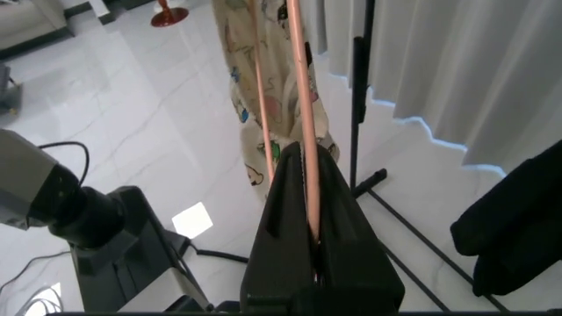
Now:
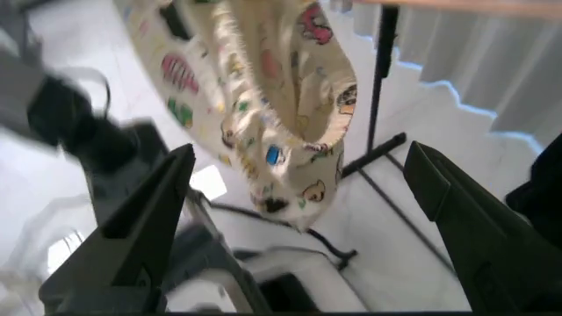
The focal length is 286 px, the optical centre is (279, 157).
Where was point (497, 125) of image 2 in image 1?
[468, 158]
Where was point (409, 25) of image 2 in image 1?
[380, 67]
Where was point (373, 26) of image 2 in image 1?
[347, 67]
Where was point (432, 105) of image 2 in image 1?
[408, 141]
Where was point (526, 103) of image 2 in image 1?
[491, 138]
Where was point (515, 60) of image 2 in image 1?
[477, 99]
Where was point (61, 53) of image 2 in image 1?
[43, 97]
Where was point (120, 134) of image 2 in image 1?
[107, 206]
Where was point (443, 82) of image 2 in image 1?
[416, 118]
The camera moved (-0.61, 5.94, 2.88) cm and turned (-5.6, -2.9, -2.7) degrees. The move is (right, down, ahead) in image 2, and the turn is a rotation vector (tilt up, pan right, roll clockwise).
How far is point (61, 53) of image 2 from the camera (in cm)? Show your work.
In image 1: (43, 97)
Lens distortion: small
Corrected for the turn = (43, 97) rotated by (5.6, 2.9, 2.7) degrees = (64, 59)
Parallax in y = 59 - 53 = 6 px, too small to triangulate
Depth by eye ≈ 229.6 cm
